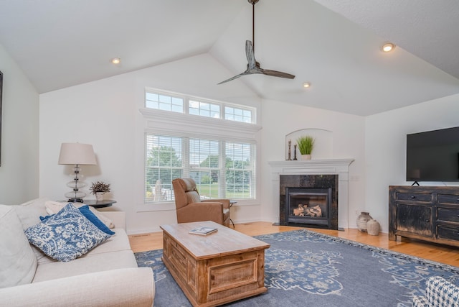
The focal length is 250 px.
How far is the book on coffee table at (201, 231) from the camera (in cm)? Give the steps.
Endpoints: (189, 231), (217, 231)
True size ≈ 29.5 cm
Apparent size = 217 - 189 = 28 px
Depth = focal length × true size / apparent size = 250 × 29.5 / 28 = 263.4 cm
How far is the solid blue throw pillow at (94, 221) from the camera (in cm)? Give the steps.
Endpoints: (81, 206), (110, 235)
True size ≈ 39.8 cm
Apparent size = √((110 - 81)² + (235 - 206)²) = 41 px
Depth = focal length × true size / apparent size = 250 × 39.8 / 41 = 242.7 cm
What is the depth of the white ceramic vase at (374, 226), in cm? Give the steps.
Endpoints: (373, 219), (373, 235)
True size ≈ 29.5 cm
Apparent size = 235 - 219 = 16 px
Depth = focal length × true size / apparent size = 250 × 29.5 / 16 = 460.9 cm
